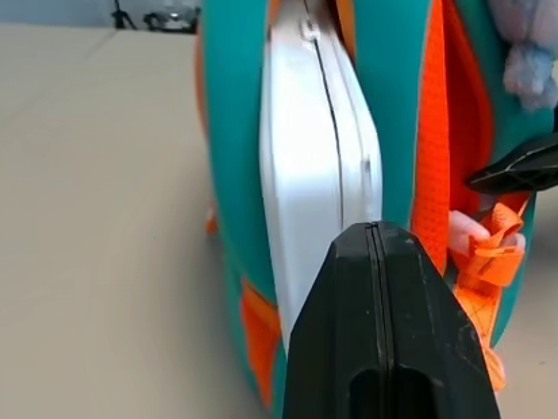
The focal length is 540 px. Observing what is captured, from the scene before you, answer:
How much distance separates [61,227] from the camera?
1.386 ft

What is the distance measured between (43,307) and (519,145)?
304 millimetres

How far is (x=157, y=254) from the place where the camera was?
0.394 metres

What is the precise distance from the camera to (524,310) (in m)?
0.336

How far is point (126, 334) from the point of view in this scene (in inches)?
13.32

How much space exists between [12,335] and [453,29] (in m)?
0.307

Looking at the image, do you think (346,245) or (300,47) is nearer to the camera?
(346,245)

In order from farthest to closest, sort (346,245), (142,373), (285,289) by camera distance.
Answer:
1. (142,373)
2. (285,289)
3. (346,245)

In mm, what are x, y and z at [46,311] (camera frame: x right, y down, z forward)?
(-148, 66, 355)

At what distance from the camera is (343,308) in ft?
0.270

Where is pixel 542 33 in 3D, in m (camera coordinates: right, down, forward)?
(0.091, -0.061, 0.176)

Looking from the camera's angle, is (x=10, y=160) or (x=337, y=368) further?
(x=10, y=160)

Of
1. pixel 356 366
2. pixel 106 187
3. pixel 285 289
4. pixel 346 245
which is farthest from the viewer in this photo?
pixel 106 187

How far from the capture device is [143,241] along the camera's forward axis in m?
0.406

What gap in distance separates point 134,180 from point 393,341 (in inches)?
16.54

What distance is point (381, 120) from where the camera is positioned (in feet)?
0.586

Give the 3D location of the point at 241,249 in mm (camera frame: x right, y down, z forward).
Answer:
(-14, 15, 202)

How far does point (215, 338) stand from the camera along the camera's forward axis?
1.091 ft

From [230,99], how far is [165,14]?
240.4cm

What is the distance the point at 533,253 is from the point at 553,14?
0.246 m

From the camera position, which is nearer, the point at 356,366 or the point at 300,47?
the point at 356,366

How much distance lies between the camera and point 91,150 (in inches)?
20.04

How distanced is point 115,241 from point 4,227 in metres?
0.089
